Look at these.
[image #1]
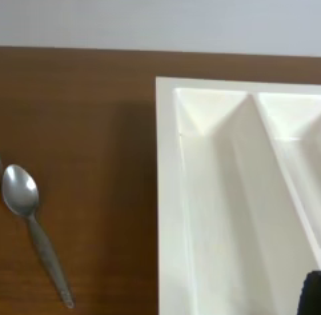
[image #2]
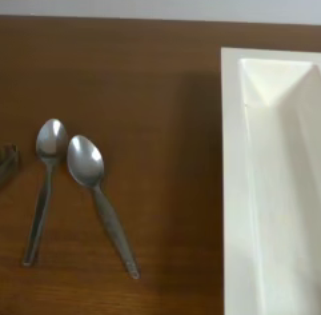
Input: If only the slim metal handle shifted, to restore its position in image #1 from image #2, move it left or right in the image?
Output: Left
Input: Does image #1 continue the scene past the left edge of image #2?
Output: No
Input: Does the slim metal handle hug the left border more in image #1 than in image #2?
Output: Yes
